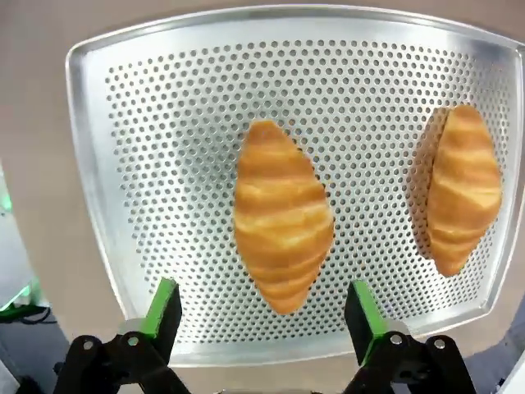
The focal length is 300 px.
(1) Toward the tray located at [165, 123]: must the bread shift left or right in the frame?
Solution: left
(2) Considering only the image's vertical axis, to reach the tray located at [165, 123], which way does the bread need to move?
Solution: up
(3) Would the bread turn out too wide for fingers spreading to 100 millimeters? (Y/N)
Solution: N
